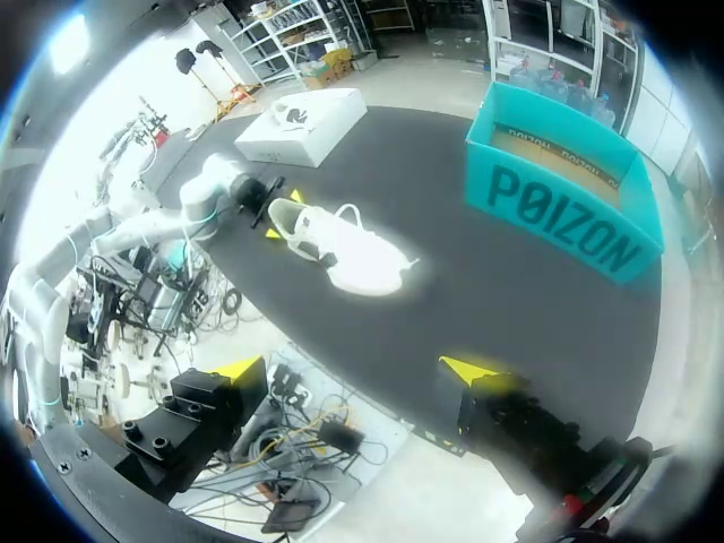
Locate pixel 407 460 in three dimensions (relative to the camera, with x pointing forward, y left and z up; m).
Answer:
(0.846, -0.250, -0.877)

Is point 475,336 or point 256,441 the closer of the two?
point 475,336

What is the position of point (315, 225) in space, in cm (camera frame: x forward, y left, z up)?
(38.7, 6.5, 8.0)

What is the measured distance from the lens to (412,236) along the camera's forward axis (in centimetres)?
43.6

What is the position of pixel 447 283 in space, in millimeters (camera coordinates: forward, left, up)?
(384, -157, -16)

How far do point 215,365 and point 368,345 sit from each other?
5.032ft

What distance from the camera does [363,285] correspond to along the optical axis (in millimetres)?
387

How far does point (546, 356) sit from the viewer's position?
27.8 centimetres

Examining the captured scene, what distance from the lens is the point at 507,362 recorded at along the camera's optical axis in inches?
11.91

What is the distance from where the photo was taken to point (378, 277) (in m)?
0.370

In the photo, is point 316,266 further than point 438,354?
Yes

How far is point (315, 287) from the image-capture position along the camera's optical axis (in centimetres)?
46.5

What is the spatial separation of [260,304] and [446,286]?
0.381 meters

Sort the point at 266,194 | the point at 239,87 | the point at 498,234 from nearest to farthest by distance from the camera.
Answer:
1. the point at 498,234
2. the point at 266,194
3. the point at 239,87

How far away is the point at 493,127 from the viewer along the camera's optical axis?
0.447 meters

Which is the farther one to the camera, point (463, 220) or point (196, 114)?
point (196, 114)

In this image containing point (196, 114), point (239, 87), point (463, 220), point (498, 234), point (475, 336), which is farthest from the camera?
point (239, 87)

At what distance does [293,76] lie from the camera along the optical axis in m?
3.166

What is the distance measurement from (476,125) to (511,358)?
396 millimetres

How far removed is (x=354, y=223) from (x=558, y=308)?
0.432 m

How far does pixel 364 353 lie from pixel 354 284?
0.387 feet

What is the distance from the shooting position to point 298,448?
0.881m

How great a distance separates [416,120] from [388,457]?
127.5cm
